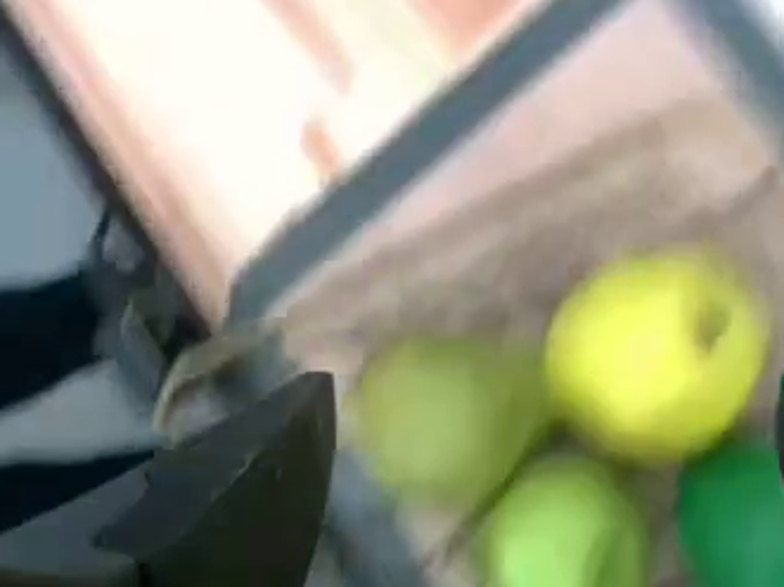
**Question:** Suppose a toss meant for the green pear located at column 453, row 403 hit the yellow-green plastic apple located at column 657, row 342 instead. Did it go wide to the right or left of the target, as seen by the camera?
**Answer:** right

**Question:** If the gripper was sweeping rightward in the camera view to line up with the yellow-green plastic apple and stopped now, which describes its error, overshot or stopped short?
**Answer:** stopped short

